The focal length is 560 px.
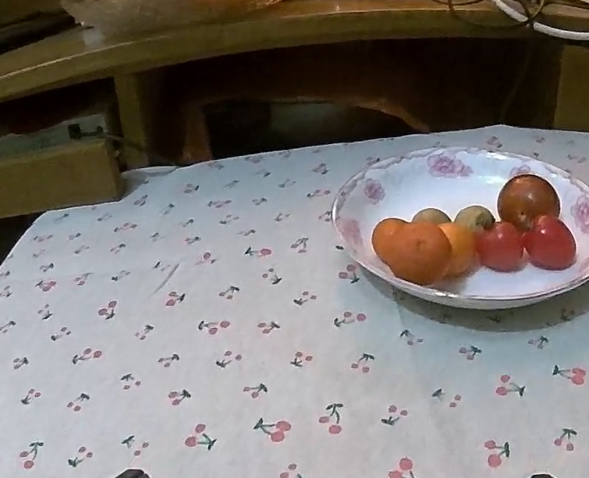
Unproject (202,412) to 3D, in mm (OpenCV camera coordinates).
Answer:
(-47, 85, 269)

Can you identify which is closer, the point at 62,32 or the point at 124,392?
the point at 124,392

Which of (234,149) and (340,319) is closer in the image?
(340,319)

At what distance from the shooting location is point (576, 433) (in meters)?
0.228

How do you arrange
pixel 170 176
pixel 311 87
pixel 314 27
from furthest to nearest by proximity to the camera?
pixel 311 87, pixel 170 176, pixel 314 27

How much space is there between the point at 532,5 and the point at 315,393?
411 millimetres

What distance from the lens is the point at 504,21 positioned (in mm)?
450

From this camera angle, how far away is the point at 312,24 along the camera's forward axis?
0.448m

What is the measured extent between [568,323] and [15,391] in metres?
0.323

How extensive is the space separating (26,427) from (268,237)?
0.208m

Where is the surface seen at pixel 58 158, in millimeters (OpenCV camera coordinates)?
(-208, -78, 467)

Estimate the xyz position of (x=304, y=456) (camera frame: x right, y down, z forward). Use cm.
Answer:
(0.4, 9.8, 24.0)

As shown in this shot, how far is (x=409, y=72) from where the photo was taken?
1.875 ft

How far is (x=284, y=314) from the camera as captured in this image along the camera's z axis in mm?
328

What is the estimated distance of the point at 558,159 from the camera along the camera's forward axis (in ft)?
1.495

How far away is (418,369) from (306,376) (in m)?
0.058

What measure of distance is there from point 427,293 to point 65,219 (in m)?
0.331

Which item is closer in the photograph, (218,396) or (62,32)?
(218,396)

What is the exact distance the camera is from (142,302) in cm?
35.2

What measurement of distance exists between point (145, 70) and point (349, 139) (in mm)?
216

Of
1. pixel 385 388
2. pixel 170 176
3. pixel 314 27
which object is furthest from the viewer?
pixel 170 176

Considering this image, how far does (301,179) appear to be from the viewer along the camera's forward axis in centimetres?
46.7

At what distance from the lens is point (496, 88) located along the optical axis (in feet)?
1.890
